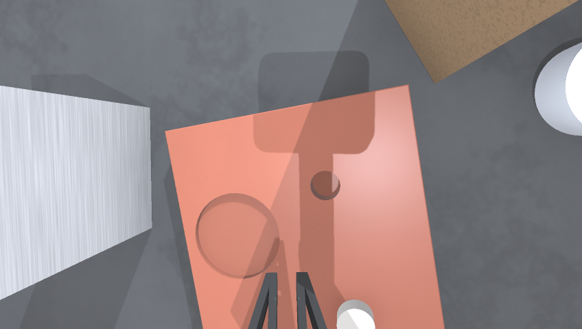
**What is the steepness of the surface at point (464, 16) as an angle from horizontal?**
90 deg

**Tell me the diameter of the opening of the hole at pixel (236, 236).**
2 inches

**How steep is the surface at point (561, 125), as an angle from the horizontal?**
88 deg

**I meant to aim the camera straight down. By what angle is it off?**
11 deg

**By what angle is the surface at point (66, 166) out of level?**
90 deg

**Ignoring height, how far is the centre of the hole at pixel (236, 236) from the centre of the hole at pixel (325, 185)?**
2 inches

